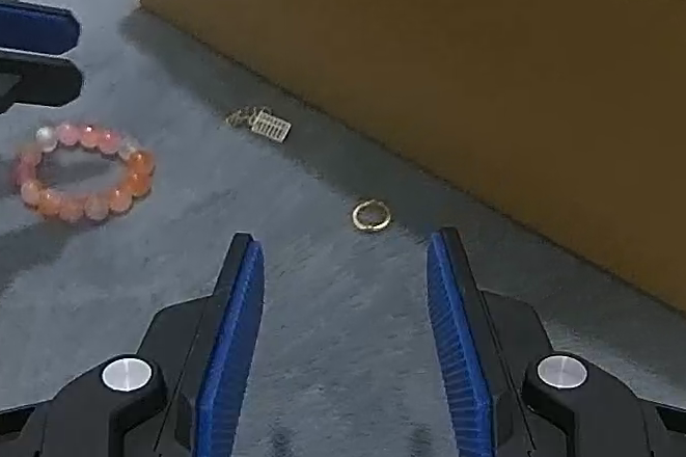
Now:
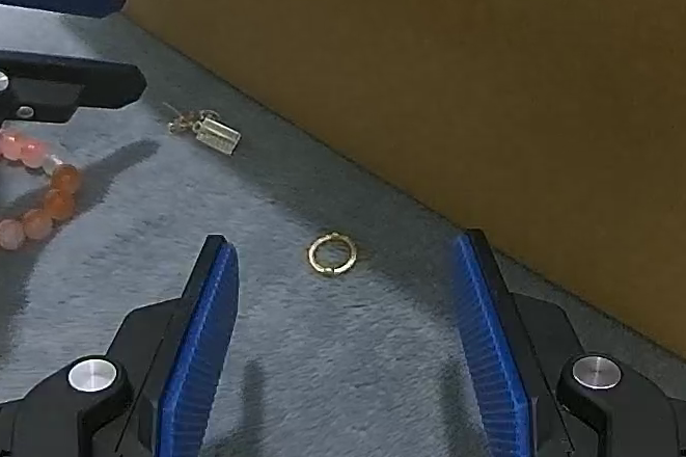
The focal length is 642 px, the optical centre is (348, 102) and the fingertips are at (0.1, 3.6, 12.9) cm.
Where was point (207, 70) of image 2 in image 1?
[255, 73]
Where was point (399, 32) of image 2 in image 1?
[423, 45]
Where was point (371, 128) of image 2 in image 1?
[399, 117]
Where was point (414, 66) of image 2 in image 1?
[435, 70]
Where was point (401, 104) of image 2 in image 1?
[425, 97]
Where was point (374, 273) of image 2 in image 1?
[406, 230]
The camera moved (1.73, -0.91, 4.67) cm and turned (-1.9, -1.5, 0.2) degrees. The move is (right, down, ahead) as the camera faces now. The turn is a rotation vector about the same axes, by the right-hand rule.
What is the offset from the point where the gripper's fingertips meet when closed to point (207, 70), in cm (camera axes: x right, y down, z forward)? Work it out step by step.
In image 1: (255, 73)
Lens distortion: small
Without the rotation = (255, 73) rotated by (1.9, 1.5, -0.2) degrees = (272, 52)
Shift in x = 272 − 207 = 65 px
Pixels from centre = 272 − 348 = -76 px
Depth = (focal length × move right − pixels from centre × move ahead) / shift = (642 × 1.73 − (-76) × 4.67) / 65 = (1110.66 − (-354.92)) / 65 = 1465.58 / 65 = 22.5 cm
Right of the camera ≈ -5.1 cm
Down from the camera ≈ -1.2 cm
Offset = (right, down, depth) − fingertips = (-5.1, -1.2, 22.5) − (0.1, 3.6, 12.9) = (-5.2, -4.8, 9.6) cm
Is that point where the fingertips would close? no
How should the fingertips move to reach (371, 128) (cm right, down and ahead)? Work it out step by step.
In image 1: (399, 117)
Lens distortion: small
Without the rotation = (399, 117) rotated by (1.9, 1.5, -0.2) degrees = (416, 96)
Shift in x = 416 − 371 = 45 px
Pixels from centre = 416 − 348 = 68 px
Depth = (focal length × move right − pixels from centre × move ahead) / shift = (642 × 1.73 − 68 × 4.67) / 45 = (1110.66 − 317.56) / 45 = 793.1 / 45 = 17.6 cm
Right of the camera = (x − centre x) × depth / focal length = (371 − 348) × 17.6 / 642 = 0.6 cm
Down from the camera = (y − centre y) × depth / focal length = (128 − 102) × 17.6 / 642 = 0.7 cm
Offset = (right, down, depth) − fingertips = (0.6, 0.7, 17.6) − (0.1, 3.6, 12.9) = (0.5, -2.9, 4.7) cm
Is that point where the fingertips would close? no
